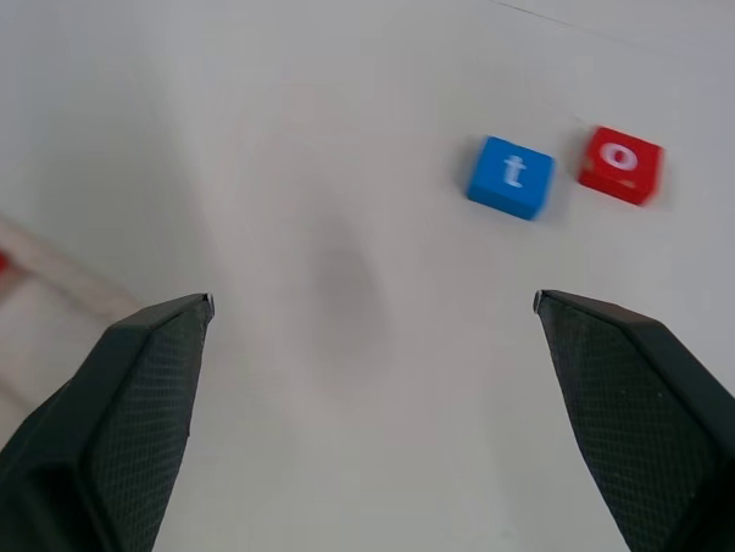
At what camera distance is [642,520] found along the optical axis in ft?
0.227

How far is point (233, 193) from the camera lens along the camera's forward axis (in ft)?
0.653

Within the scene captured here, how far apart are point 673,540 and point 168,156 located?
211mm

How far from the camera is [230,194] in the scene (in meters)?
0.198

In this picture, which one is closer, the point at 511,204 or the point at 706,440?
the point at 706,440

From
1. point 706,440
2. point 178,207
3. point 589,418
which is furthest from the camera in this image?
point 178,207

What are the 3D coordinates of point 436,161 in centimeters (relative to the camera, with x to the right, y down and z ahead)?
(3.0, -5.0, 21.3)

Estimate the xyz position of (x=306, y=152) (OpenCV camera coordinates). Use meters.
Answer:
(-0.027, -0.055, 0.212)

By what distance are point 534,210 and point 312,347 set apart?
10.5 centimetres

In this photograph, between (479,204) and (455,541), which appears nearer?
(455,541)

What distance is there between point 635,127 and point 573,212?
0.210 feet

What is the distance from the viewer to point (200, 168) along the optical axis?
205mm

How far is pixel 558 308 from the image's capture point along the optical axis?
96 mm

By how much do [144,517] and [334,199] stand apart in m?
0.149

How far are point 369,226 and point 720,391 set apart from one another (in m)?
0.142

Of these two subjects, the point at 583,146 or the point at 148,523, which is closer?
the point at 148,523

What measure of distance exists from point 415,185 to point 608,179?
0.270 ft

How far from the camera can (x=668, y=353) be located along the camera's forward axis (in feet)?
0.228

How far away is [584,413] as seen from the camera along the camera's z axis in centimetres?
8.5

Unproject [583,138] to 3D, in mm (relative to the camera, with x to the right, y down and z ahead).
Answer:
(99, -63, 222)

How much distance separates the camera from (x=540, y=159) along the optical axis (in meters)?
0.207

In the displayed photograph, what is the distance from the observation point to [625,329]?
2.94 inches

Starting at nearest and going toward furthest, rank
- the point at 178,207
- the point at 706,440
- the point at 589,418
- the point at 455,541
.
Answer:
the point at 706,440 → the point at 589,418 → the point at 455,541 → the point at 178,207
